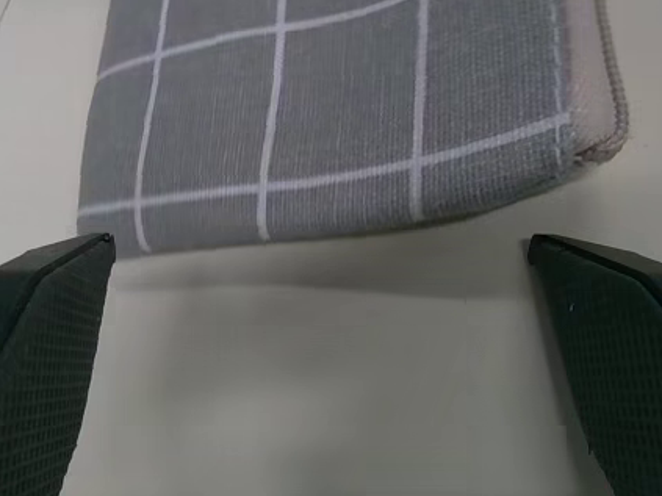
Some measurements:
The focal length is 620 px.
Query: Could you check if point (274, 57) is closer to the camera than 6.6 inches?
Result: Yep.
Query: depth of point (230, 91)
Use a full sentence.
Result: Point (230, 91) has a depth from the camera of 5.3 inches.
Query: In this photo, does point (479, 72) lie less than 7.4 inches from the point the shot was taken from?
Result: Yep.
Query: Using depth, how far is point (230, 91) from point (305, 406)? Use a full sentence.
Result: The vector from point (230, 91) to point (305, 406) has a length of 2.7 inches.
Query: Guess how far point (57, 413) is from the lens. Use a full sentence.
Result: Point (57, 413) has a depth from the camera of 3.0 inches.
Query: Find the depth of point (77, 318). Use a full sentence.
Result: Point (77, 318) sits 3.3 inches from the camera.
